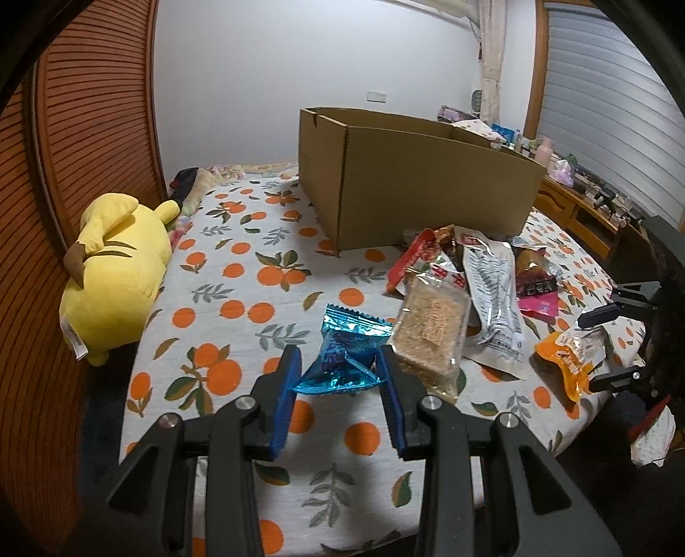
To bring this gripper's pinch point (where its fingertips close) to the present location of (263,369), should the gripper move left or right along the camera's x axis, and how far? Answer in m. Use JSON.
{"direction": "left", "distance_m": 0.049}

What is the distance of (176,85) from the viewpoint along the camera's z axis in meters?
1.24

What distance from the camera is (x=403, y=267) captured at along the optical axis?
0.703 feet

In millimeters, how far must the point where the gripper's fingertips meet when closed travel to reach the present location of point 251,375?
65

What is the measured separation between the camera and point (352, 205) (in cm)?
23.1

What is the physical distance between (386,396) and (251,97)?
214.3 centimetres

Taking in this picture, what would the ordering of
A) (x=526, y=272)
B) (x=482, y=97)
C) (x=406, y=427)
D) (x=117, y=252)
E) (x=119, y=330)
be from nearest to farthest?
(x=406, y=427) < (x=526, y=272) < (x=119, y=330) < (x=117, y=252) < (x=482, y=97)

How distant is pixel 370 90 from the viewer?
5.598ft

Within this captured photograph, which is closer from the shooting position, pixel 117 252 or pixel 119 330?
pixel 119 330

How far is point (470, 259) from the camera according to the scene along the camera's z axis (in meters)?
0.23

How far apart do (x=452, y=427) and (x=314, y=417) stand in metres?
0.09

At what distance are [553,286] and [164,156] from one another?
93.24 inches

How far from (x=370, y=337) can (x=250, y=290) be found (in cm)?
12.5

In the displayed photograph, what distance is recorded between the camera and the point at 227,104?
1.50 meters

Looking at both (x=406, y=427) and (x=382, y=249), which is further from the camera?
(x=382, y=249)

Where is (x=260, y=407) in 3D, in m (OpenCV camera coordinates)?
(-0.026, 0.040, 0.077)

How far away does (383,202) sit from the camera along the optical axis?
237 millimetres

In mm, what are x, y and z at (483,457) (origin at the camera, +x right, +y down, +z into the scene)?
(47, 56, 63)

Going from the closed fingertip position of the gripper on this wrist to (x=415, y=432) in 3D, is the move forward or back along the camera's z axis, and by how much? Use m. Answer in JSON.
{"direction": "back", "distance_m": 0.062}

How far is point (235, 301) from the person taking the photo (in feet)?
0.66

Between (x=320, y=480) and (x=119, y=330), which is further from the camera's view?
(x=119, y=330)

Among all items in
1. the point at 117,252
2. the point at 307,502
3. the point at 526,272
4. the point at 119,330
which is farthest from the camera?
the point at 117,252

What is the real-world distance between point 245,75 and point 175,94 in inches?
21.75

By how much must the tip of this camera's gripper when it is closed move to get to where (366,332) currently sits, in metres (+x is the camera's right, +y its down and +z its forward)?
(0.013, -0.011, 0.001)

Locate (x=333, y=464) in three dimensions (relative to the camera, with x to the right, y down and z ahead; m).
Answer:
(-0.004, 0.097, 0.118)

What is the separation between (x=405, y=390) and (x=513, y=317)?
162 millimetres

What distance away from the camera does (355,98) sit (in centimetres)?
173.8
